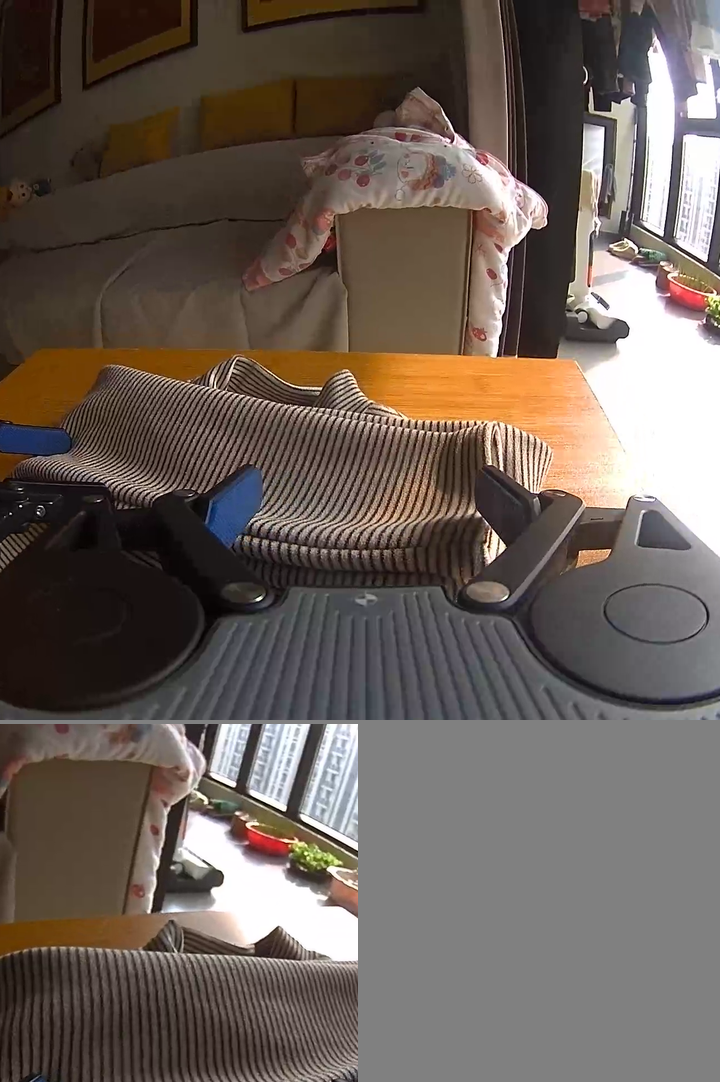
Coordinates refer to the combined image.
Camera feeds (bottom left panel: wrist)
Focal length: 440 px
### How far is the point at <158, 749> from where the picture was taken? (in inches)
Its depth is about 26.8 inches.

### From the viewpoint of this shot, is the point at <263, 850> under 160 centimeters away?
No.

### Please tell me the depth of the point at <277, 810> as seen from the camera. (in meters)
Approximately 3.151 meters.

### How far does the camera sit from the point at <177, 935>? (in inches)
The depth is 9.8 inches.

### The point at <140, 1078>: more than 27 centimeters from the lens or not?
No.

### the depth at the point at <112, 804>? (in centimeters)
The camera is 71.5 centimeters from the point at <112, 804>.

